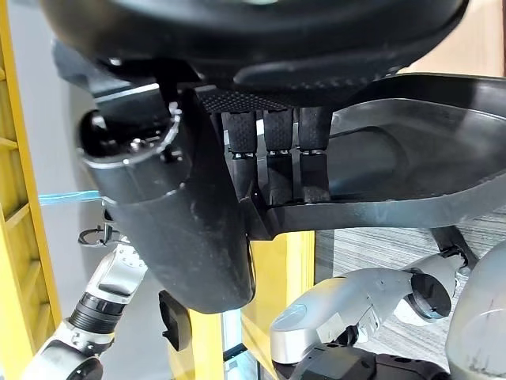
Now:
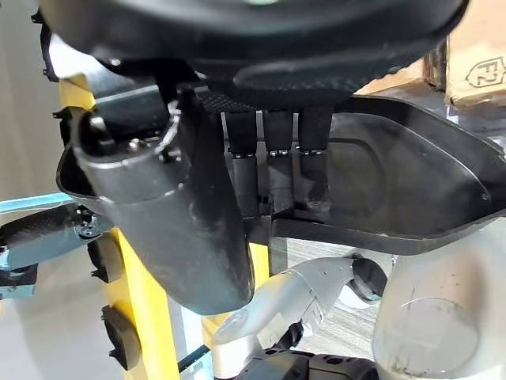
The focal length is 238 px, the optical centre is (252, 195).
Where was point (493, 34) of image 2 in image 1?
out of view
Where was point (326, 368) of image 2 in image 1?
[395, 365]
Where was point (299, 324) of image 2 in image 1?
[355, 327]
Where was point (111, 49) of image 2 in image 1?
on the gripper
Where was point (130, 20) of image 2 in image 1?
on the gripper
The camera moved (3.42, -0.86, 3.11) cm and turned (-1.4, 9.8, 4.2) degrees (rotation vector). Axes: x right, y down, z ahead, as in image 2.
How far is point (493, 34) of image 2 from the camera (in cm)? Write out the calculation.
Same point in image 1: out of view, so can't triangulate
Depth by eye ≈ 22.5 cm
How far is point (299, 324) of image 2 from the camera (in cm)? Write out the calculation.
Same point in image 1: (355, 327)
Lens distortion: small
Without the rotation = (355, 327) rotated by (1.4, -9.8, -4.2) degrees = (317, 306)
Shift in x = 317 - 299 = 18 px
Pixels from centre = 317 - 252 = 65 px
Depth = (focal length × move right - pixels from centre × move ahead) / shift = (238 × 3.42 - 65 × 3.11) / 18 = (813.96 - 202.15) / 18 = 611.81 / 18 = 34.0 cm
